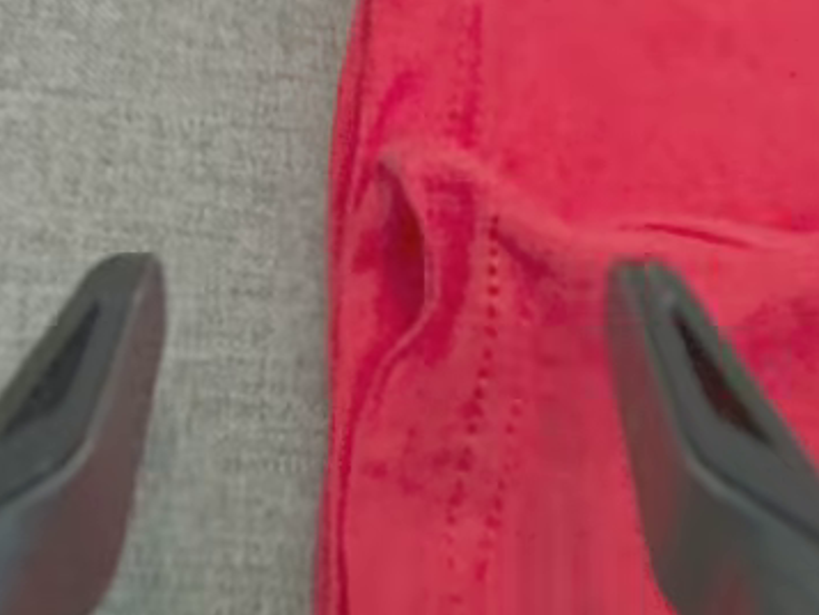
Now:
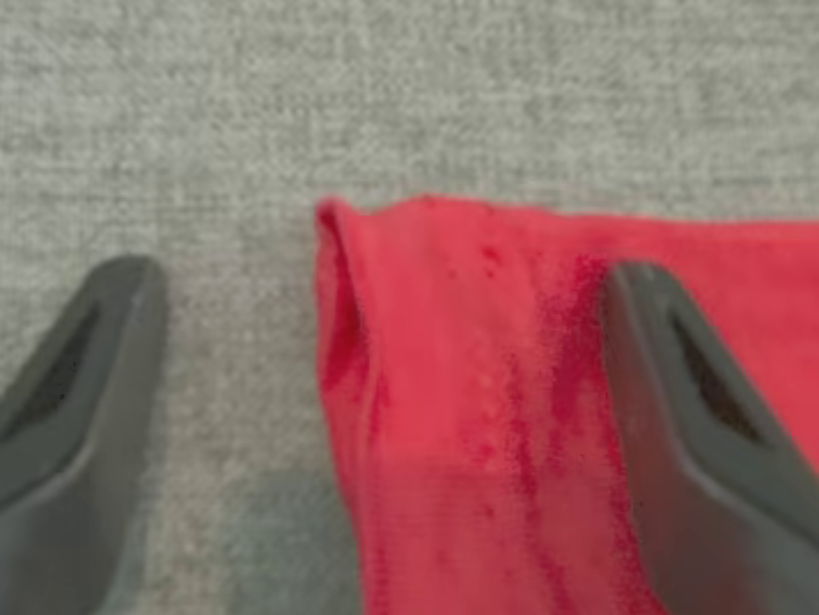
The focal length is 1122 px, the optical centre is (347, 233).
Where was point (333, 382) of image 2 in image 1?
out of view
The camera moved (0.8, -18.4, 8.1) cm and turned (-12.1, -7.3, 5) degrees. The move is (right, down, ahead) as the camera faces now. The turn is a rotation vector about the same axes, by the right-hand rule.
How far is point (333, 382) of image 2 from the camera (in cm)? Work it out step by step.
Same point in image 1: out of view, so can't triangulate
Depth ≈ 9.5 cm
